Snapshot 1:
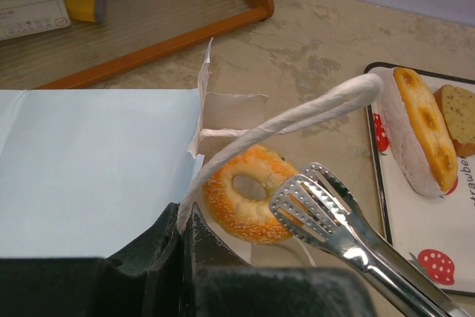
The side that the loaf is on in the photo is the right.
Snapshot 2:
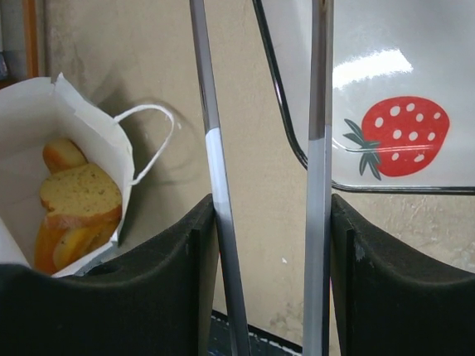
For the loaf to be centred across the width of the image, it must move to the right.
